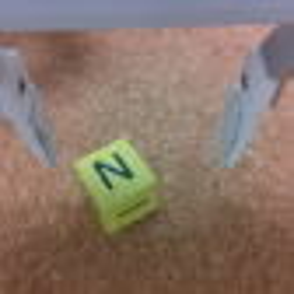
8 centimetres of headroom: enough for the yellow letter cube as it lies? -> Yes
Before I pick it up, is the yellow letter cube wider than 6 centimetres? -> No
